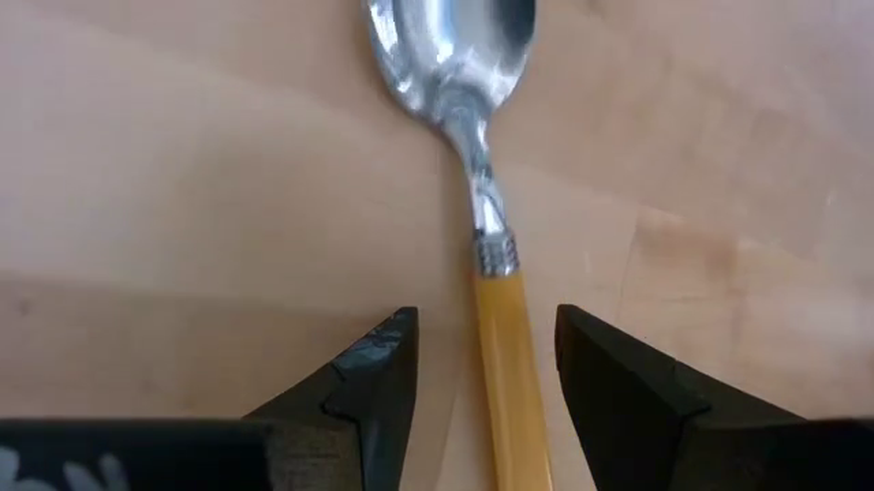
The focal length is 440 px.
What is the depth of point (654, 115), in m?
0.135
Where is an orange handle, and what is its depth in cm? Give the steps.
Position in the image: (520, 442)
Opposite edges: (487, 387), (537, 381)
Size in pixels = √((537 - 487)² + (387 - 381)²) = 50 px
True size ≈ 1.3 cm
Distance = focal length × true size / size in pixels = 440 × 1.3 / 50 = 11.4 cm
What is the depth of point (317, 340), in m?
0.101
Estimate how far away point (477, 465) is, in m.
0.123
